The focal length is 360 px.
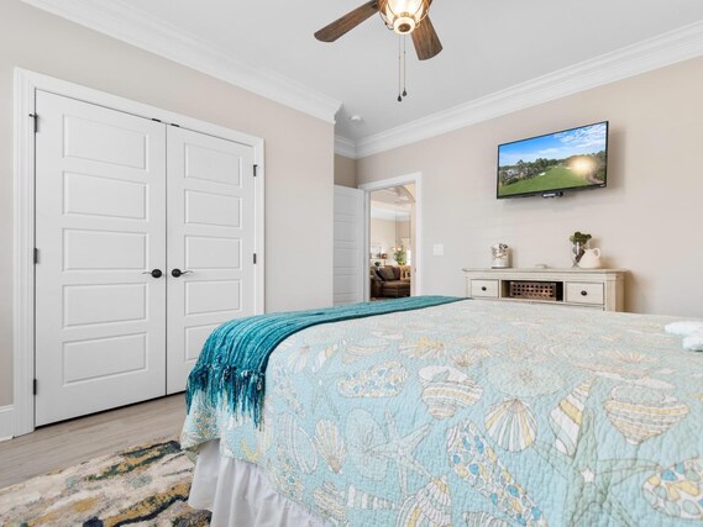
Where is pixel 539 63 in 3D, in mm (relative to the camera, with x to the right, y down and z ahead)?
(1635, -1739, 3095)

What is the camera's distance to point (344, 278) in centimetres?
491

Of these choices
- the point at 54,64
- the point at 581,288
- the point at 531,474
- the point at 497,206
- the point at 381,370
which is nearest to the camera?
the point at 531,474

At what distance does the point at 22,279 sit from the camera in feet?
7.46

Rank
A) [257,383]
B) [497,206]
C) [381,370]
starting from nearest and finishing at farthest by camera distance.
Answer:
1. [381,370]
2. [257,383]
3. [497,206]

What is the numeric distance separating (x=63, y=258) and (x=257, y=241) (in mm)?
1403

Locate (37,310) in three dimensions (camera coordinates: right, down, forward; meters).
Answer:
(-1.94, 0.29, 2.33)

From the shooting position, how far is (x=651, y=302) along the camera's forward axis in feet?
9.21

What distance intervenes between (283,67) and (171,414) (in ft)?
9.74

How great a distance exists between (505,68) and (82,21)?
10.7ft

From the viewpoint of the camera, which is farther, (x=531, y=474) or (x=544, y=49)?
(x=544, y=49)

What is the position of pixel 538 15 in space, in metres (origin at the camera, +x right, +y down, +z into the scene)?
(1.31, -1.74, 2.50)

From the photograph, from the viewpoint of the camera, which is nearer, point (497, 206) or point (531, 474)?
point (531, 474)

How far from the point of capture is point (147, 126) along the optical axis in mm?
2759

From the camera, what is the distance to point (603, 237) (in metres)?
3.06

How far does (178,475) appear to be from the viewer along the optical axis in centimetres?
174

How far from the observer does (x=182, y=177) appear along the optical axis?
115 inches

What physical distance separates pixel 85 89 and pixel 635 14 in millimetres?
3792

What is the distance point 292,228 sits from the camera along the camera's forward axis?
3689 mm

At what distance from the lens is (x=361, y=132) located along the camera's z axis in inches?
188

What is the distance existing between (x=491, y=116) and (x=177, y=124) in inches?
118

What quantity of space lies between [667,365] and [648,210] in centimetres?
274

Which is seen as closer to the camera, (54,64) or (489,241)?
(54,64)
